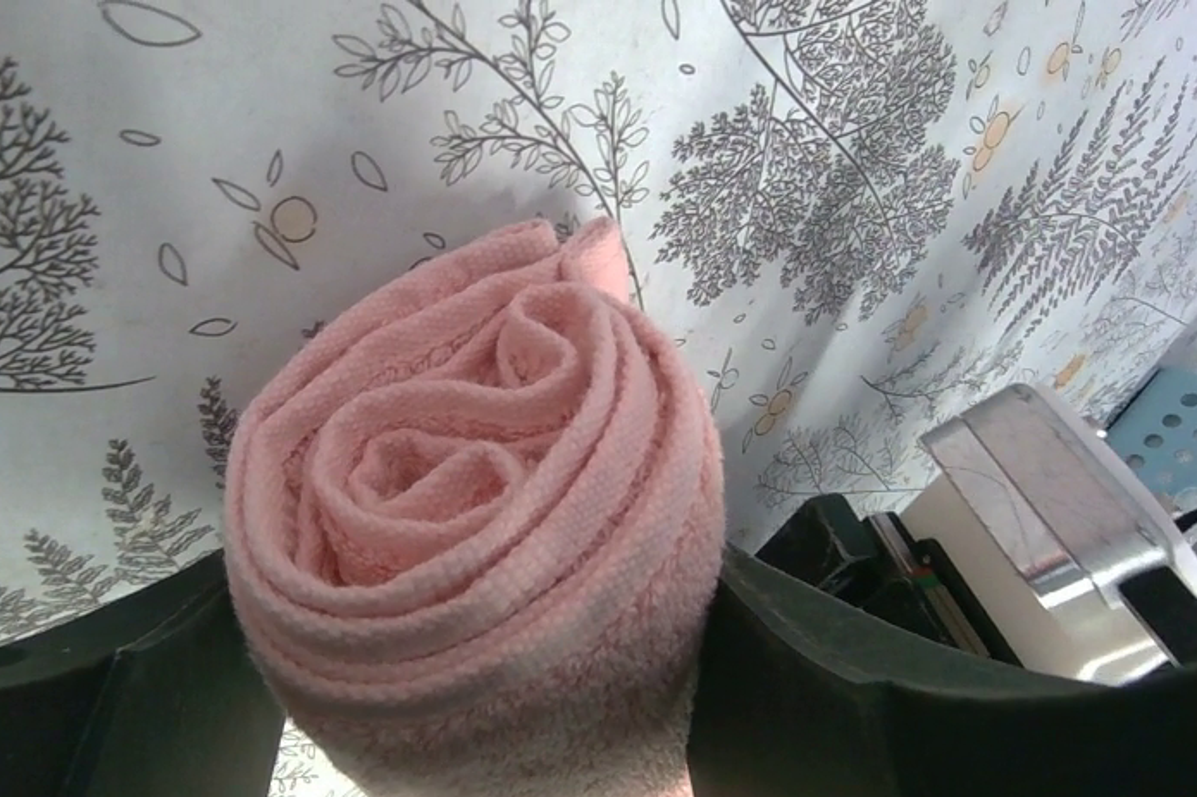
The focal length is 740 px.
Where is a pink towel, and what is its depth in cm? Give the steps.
Position in the image: (477, 481)
Edge pixels: (228, 523), (722, 523)
Size in pixels = 722 - 228 = 494 px
True size ≈ 6.6 cm
Depth = focal length × true size / size in pixels = 740 × 6.6 / 494 = 9.9 cm
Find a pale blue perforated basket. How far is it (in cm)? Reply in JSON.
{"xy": [1163, 438], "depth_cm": 43.4}
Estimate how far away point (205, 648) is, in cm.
8.9
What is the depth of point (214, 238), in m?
0.11
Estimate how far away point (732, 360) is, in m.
0.20
